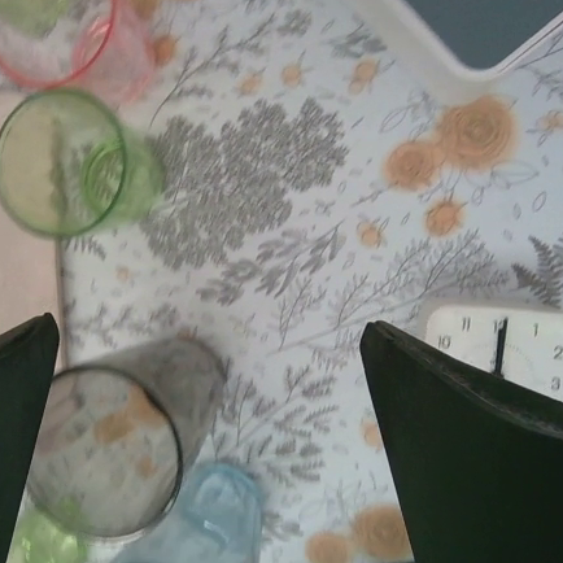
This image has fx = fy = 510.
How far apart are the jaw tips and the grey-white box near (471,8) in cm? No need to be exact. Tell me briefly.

My estimate: 23cm.

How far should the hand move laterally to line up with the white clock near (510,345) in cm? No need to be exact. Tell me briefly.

17cm right, more or less.

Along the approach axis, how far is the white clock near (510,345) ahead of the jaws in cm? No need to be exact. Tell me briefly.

7cm along the approach axis.

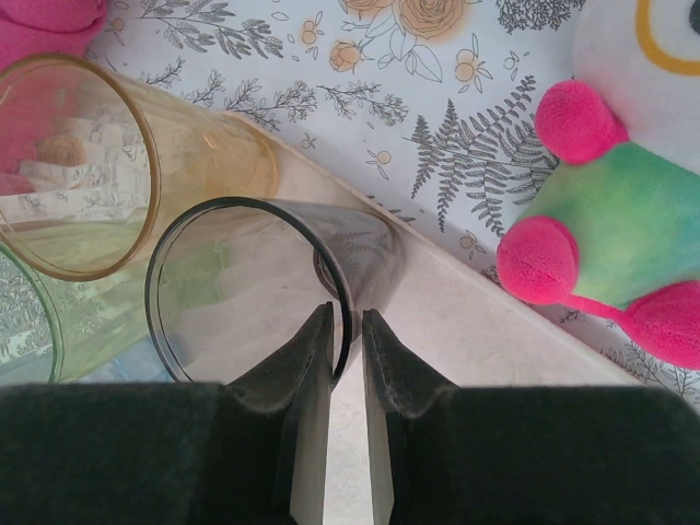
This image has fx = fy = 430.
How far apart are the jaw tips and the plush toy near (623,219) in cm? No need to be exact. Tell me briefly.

My estimate: 13cm.

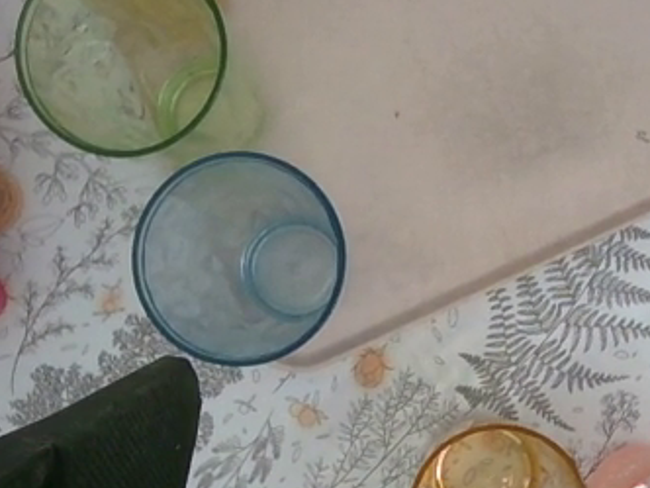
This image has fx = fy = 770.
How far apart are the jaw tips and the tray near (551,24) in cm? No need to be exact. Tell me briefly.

My estimate: 34cm.

